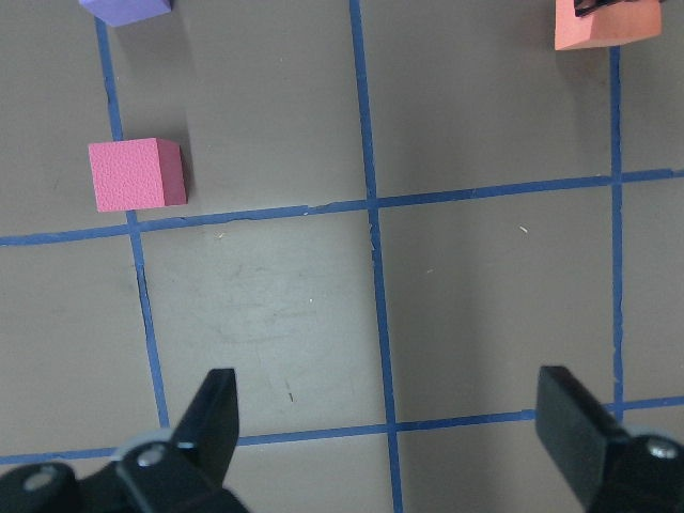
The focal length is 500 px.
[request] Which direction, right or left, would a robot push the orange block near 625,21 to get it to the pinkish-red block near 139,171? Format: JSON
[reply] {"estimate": "left"}
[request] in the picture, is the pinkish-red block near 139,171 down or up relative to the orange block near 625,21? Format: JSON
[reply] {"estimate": "down"}
